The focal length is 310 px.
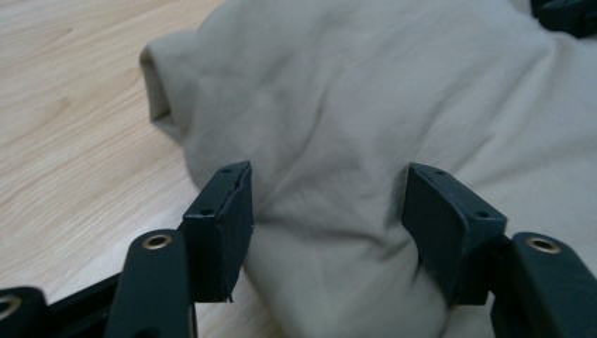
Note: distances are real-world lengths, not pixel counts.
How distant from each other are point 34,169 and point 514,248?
19.2 centimetres

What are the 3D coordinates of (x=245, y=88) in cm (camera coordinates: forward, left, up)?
(12.0, 2.1, 3.2)

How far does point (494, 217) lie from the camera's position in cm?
6.9

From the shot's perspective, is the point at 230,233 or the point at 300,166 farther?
the point at 300,166

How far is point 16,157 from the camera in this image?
0.489 feet

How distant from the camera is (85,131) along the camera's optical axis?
15.9cm

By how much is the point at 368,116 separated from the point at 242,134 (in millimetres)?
48

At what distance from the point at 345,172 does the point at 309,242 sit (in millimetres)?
27

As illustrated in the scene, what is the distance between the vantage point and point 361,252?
97 millimetres

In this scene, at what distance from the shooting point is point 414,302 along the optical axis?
8.8 centimetres

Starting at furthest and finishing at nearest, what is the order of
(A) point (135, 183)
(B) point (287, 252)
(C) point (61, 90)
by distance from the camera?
(C) point (61, 90) > (A) point (135, 183) > (B) point (287, 252)

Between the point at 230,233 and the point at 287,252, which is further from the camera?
the point at 287,252

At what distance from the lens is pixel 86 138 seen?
0.156m

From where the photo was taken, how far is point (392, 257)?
9.5cm

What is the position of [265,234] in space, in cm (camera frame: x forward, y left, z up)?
(10.7, 1.2, -2.3)

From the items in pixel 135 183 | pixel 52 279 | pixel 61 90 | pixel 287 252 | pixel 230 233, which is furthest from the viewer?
pixel 61 90

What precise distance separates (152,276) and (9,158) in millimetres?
149

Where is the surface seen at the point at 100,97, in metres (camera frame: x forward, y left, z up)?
(0.171, 0.112, 0.040)

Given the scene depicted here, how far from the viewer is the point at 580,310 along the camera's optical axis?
4.8 cm

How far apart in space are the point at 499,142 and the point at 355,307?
0.085 meters

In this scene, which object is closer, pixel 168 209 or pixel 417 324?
pixel 417 324

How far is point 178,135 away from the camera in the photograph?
158 millimetres

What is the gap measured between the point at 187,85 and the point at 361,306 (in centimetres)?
10.2
